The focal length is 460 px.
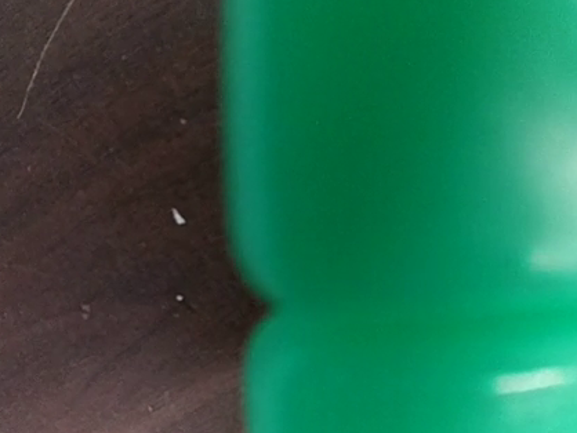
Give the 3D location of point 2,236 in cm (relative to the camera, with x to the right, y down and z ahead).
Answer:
(-8.3, 0.4, 11.8)

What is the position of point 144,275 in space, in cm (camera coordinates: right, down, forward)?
(-3.9, 1.5, 12.0)

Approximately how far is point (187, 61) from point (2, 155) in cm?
5.9

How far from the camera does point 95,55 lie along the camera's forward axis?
0.364 feet

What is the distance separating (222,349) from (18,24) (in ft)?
0.356

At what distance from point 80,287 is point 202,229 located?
1.56 inches

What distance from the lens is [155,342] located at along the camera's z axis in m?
0.123

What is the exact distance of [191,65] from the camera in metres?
0.112

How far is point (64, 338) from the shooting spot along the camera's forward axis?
12.3 cm

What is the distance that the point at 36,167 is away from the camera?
11.5 centimetres

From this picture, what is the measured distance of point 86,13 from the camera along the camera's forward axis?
0.109m

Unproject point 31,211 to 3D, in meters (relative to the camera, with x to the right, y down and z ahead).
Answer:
(-0.072, -0.002, 0.117)

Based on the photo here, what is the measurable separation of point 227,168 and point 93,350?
6.6cm

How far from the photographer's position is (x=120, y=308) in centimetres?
12.1

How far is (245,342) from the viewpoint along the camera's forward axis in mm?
123

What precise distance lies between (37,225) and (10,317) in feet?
0.103

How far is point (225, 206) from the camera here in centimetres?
11.7

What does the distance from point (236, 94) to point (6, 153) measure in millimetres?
68
